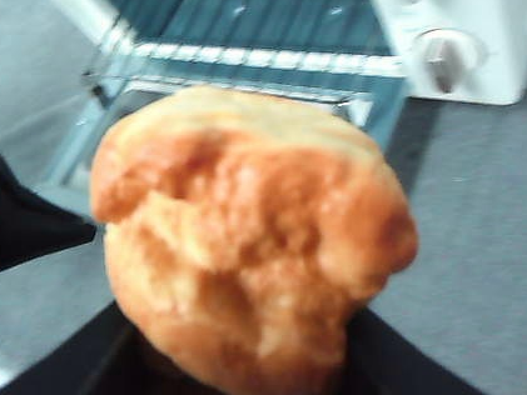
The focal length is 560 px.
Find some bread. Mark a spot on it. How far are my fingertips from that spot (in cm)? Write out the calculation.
Where the fingertips would meet: pixel (236, 288), depth ≈ 12.3 cm
Bread: pixel (253, 244), depth ≈ 7.8 cm
Forward = object depth − fingertip depth = 7.8 − 12.3 = -4.5 cm
Right of the fingertips ≈ 0.2 cm
Down from the fingertips ≈ -1.7 cm
Straight-line distance = √(forward² + right² + down²) = √((-4.5)² + 0.2² + (-1.7)²) = 4.8 cm
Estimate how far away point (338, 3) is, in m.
0.46
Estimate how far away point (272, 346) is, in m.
0.08
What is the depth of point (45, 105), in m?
0.62
